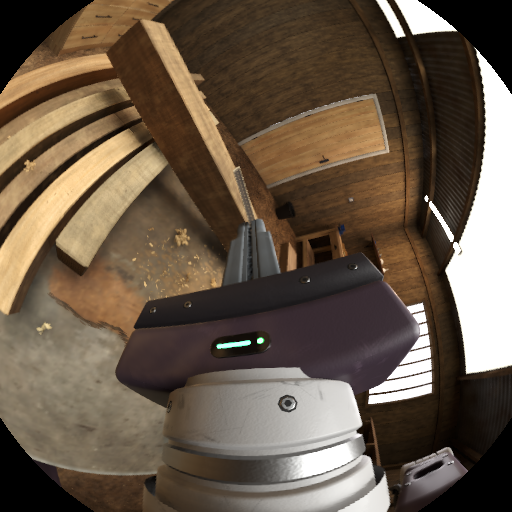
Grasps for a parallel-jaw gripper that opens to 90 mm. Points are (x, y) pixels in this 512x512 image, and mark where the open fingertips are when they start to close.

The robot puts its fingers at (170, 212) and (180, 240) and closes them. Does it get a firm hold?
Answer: No

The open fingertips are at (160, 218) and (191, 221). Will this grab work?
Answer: No

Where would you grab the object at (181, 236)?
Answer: [[173, 224], [185, 251]]

